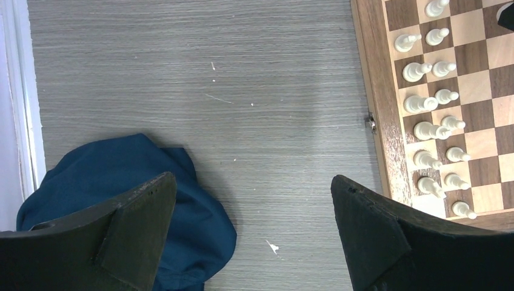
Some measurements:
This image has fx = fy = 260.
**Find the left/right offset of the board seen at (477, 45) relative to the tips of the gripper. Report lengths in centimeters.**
22.9 centimeters right

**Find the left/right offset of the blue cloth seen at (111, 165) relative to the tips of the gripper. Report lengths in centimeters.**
16.2 centimeters left

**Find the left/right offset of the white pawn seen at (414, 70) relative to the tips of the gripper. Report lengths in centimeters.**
16.2 centimeters right

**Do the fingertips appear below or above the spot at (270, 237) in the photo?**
Above

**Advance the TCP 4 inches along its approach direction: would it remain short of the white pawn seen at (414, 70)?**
Yes

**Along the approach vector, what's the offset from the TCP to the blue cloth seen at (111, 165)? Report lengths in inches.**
Roughly 3.6 inches

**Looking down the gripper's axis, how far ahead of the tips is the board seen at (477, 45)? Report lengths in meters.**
Roughly 0.168 meters

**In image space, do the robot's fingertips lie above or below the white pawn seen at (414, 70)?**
Below

